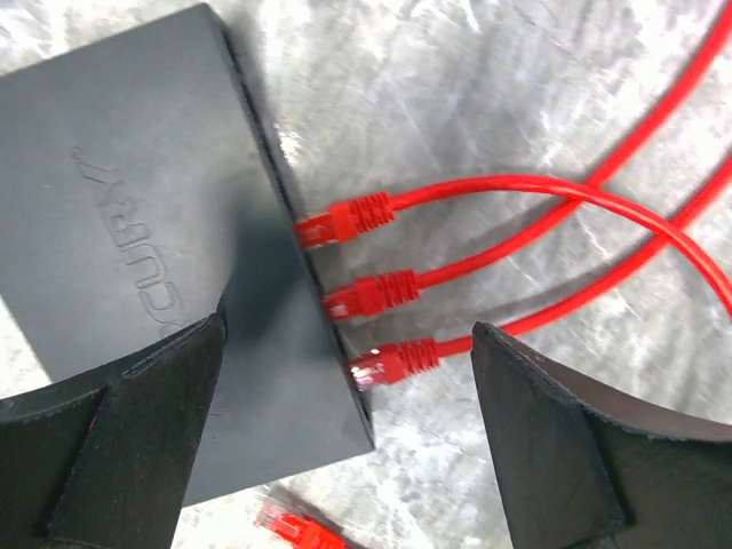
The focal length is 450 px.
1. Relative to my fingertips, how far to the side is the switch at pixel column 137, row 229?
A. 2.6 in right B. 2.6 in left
B.
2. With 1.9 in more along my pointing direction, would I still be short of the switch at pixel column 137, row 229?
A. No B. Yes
A.
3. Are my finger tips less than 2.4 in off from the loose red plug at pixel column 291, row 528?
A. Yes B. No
B.
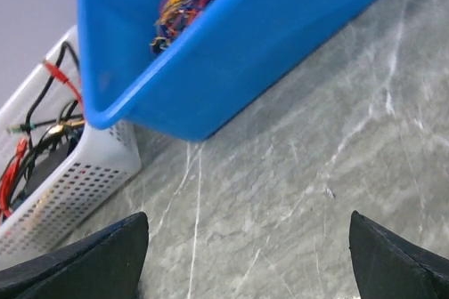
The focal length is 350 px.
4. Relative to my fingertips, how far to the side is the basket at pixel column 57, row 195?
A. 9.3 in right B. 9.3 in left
B.
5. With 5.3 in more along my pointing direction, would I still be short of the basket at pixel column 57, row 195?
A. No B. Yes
B.
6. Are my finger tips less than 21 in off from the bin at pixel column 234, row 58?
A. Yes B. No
A.
